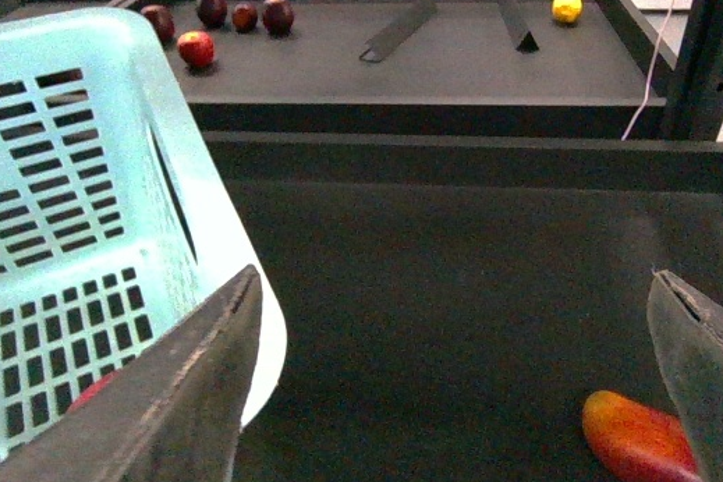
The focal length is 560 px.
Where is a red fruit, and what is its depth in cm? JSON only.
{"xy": [195, 48], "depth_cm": 110.2}
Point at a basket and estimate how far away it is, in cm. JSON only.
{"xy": [60, 144], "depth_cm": 36.9}
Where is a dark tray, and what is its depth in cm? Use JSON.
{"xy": [464, 269], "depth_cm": 66.4}
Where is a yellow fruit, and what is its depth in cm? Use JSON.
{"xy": [564, 6], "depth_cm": 126.2}
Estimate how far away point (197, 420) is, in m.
0.07
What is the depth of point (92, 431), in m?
0.06
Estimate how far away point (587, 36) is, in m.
1.20
